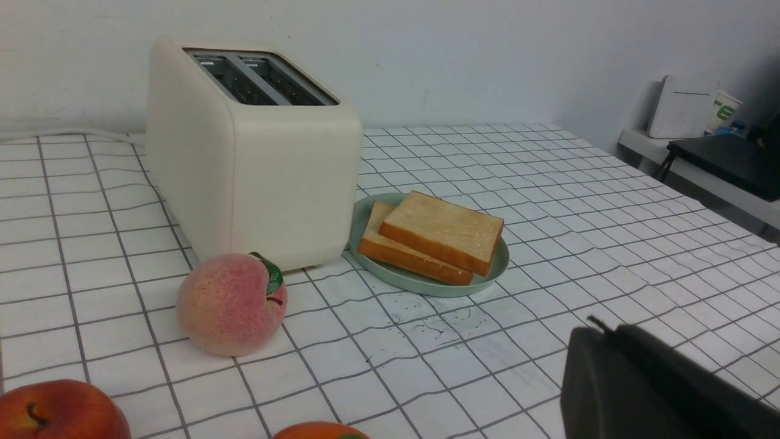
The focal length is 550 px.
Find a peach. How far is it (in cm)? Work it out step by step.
Position in the image: (232, 304)
Opposite edges: (177, 305), (286, 305)
Span in pixels = 286 − 177 = 109 px
Actual span ≈ 7.9 cm
Distance = focal length × actual span ÷ span in pixels = 550 × 7.9 ÷ 109 = 39.9 cm
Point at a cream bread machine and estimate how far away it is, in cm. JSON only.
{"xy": [256, 164], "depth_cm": 42.2}
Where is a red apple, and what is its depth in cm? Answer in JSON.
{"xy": [58, 412], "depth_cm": 26.5}
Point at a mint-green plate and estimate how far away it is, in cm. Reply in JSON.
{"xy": [420, 281], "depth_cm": 55.4}
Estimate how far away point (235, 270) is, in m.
0.392
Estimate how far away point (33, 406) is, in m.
0.263
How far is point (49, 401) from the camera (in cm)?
26.7
